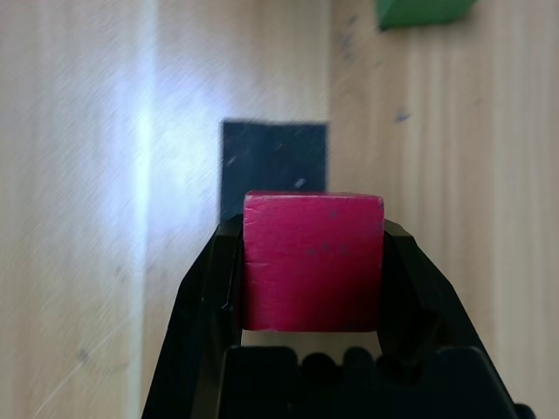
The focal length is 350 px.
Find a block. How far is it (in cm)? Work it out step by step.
Location: (312, 260)
Edge pixels: (243, 260), (380, 264)
Size in the image = √((380 − 243)² + (264 − 260)²) = 137 px
Physical size ≈ 3.9 cm
Depth = focal length × physical size / size in the image = 350 × 3.9 / 137 = 10.0 cm
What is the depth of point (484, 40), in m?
0.16
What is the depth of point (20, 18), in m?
0.15
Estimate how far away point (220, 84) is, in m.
0.15
